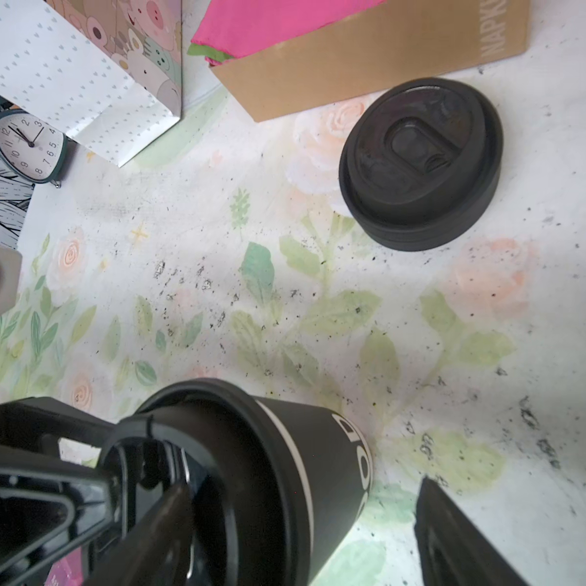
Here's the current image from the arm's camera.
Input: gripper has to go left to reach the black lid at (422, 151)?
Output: No.
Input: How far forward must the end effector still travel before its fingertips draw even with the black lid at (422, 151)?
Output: 13.1 centimeters.
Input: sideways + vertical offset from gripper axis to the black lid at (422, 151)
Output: Right: 6.2 centimeters, then up: 7.8 centimeters.
